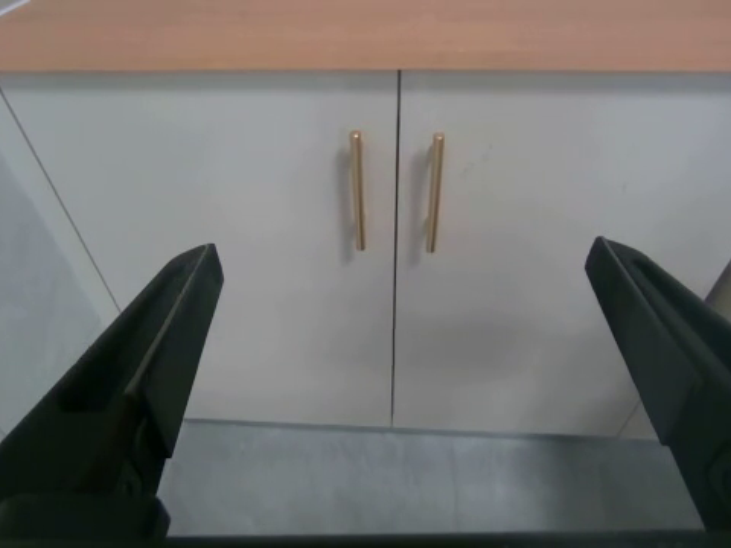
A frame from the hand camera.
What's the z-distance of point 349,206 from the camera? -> About 56.9 centimetres
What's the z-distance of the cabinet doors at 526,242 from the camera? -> About 59.2 centimetres
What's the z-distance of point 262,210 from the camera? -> About 58.6 centimetres
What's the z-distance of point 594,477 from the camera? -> About 97.7 centimetres
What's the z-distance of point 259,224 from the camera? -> About 60.0 centimetres
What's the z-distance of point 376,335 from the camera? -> About 73.7 centimetres
